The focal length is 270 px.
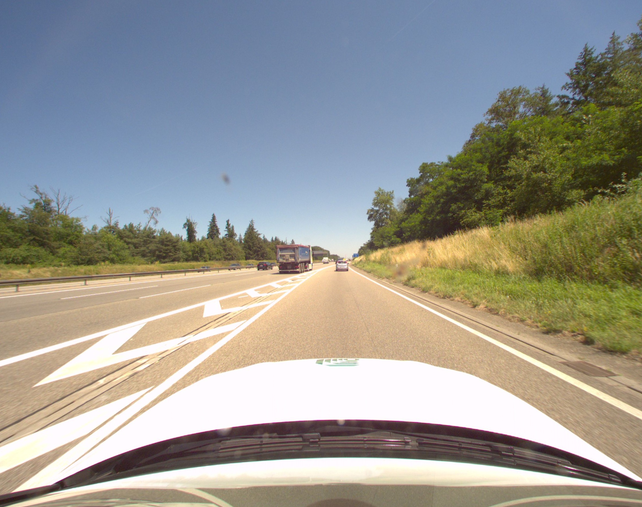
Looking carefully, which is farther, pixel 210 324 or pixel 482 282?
pixel 482 282

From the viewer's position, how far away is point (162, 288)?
15.8 meters

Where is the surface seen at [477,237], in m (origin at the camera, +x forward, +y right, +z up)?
(13.67, 8.28, 0.84)

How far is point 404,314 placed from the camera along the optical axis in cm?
687

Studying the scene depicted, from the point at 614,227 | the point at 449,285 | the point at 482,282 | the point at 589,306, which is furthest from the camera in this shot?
the point at 449,285

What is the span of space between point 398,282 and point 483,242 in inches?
194

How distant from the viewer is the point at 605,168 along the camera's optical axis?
1168cm

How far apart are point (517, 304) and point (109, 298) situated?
15.1 metres

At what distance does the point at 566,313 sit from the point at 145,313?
1048 cm

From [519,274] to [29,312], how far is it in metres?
15.8

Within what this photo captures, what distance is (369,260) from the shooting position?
4198 cm

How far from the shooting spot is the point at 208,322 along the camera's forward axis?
6.71 metres

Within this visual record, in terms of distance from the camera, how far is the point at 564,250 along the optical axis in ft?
23.6

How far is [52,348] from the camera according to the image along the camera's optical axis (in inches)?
199

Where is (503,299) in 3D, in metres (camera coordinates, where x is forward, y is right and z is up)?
(7.05, 5.01, -1.24)

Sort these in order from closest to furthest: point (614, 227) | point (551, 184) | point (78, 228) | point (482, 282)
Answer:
point (614, 227), point (482, 282), point (551, 184), point (78, 228)

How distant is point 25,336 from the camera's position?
19.5 ft

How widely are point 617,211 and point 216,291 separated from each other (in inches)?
583

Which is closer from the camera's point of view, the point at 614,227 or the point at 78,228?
the point at 614,227

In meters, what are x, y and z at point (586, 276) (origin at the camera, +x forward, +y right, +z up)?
(6.41, 6.73, -0.57)

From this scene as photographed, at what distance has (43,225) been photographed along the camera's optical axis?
67.9m

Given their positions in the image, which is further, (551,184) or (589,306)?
(551,184)

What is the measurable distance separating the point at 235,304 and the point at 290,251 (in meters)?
20.1
